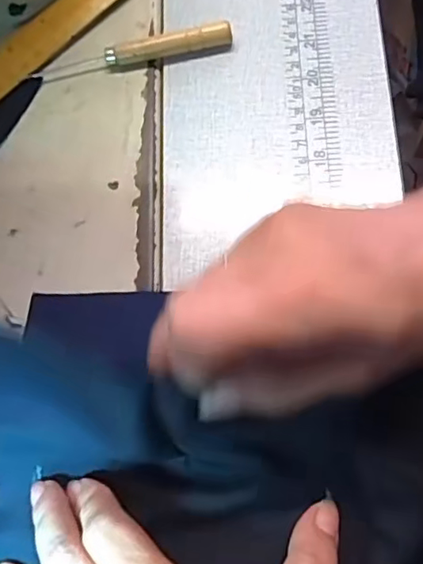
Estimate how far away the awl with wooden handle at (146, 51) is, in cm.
30.9
